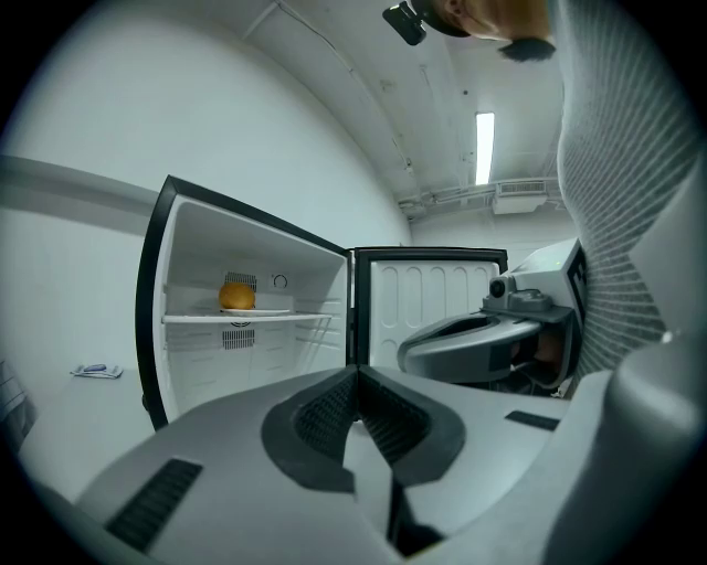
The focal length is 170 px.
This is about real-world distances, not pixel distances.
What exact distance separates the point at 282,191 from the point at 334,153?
84.5 centimetres

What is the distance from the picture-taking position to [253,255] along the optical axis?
37.6 centimetres

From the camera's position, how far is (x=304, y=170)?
3.502ft

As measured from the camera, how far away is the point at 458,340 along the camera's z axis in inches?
3.90

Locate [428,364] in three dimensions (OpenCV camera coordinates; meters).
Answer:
(0.048, 0.054, 0.099)

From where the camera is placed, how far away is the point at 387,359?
382mm

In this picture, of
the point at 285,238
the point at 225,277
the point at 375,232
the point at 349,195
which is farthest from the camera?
the point at 375,232

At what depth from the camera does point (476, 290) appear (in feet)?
1.201

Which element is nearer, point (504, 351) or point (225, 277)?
point (504, 351)

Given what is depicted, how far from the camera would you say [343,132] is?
1.501 m

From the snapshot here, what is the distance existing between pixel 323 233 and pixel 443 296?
1.048m

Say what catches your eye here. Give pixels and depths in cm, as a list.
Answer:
- orange bun (236, 296): 28.9 cm

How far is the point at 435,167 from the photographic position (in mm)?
2122

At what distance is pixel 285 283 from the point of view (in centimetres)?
51.0

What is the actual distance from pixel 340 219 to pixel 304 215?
417 millimetres

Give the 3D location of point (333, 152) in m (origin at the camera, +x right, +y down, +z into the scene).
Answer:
(-0.206, -1.255, 1.352)

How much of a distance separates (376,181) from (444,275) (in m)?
2.243

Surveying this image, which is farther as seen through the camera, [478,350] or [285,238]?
[285,238]
